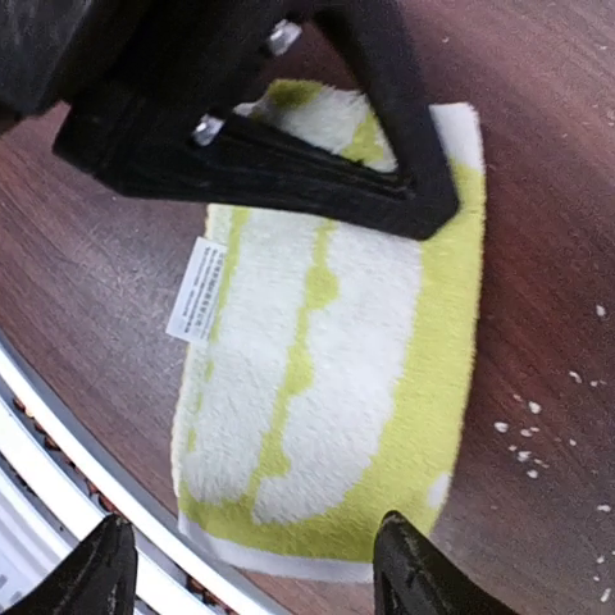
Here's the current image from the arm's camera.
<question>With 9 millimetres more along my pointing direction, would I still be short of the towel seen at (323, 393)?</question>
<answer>yes</answer>
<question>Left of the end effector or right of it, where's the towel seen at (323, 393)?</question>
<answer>right</answer>
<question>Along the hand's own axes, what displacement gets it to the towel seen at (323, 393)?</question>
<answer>right 16 millimetres, up 28 millimetres, forward 21 millimetres</answer>
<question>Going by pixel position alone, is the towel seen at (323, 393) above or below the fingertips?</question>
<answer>above</answer>
